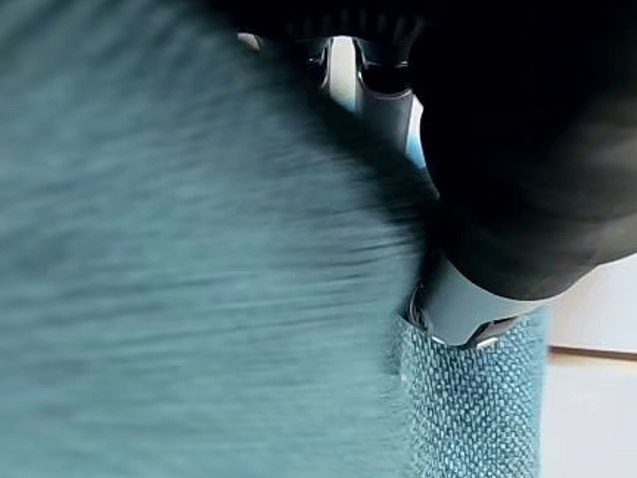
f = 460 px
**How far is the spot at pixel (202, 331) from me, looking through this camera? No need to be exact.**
8 cm.

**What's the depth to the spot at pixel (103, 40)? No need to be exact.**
8 cm.

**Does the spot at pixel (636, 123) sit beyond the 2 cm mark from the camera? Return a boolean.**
True

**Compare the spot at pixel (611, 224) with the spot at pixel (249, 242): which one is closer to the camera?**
The spot at pixel (611, 224).

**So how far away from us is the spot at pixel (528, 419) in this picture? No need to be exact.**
15 cm.

